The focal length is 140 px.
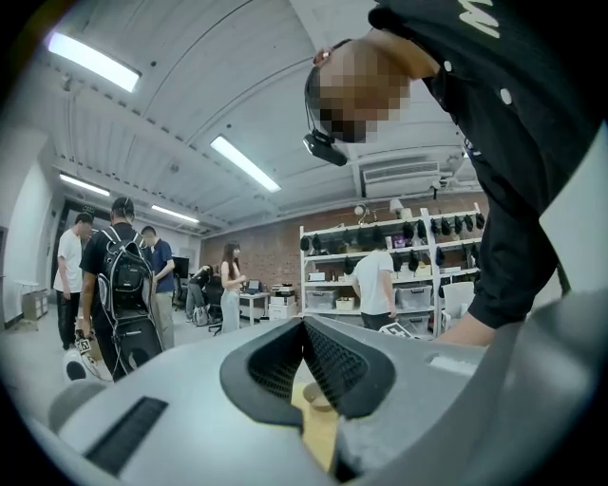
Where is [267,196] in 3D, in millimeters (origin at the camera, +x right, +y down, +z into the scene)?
(-831, -1136, 3156)

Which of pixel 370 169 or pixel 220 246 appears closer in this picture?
pixel 370 169

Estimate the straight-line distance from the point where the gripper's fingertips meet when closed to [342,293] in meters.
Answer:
2.739

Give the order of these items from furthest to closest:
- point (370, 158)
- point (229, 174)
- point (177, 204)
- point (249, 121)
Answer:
1. point (177, 204)
2. point (229, 174)
3. point (370, 158)
4. point (249, 121)

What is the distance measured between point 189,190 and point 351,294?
4071 mm

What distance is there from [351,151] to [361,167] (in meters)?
0.596

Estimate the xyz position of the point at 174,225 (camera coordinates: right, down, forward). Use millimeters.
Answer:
(-4319, -666, 3836)

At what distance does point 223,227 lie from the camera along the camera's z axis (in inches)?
175.07

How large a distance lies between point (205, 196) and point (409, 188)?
434.8 centimetres

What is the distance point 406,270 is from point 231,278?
2.439 meters

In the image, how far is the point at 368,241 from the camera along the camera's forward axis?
7.003ft

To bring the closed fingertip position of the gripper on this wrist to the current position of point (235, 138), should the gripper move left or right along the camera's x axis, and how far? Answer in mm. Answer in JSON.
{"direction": "left", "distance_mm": 947}

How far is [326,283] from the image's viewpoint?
225.3 cm

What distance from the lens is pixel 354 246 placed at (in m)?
2.208

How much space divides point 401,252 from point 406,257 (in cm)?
23.5

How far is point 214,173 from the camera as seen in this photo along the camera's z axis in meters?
2.041

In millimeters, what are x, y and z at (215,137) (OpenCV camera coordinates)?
(-1212, -1488, 1512)

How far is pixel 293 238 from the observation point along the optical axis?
3.421 m

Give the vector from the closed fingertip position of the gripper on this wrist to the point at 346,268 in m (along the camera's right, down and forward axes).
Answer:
(0.630, 0.291, 1.977)

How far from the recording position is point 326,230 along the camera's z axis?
2369 mm

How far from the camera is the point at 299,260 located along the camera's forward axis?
3.259m

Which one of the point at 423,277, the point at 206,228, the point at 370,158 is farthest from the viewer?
the point at 206,228

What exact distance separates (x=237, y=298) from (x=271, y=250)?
1.973 meters

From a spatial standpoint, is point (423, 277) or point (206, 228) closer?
point (423, 277)

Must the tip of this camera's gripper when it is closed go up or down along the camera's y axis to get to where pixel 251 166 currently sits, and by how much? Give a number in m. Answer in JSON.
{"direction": "up", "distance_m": 1.085}

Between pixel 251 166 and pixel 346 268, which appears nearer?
pixel 251 166

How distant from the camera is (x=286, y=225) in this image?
3.562 m
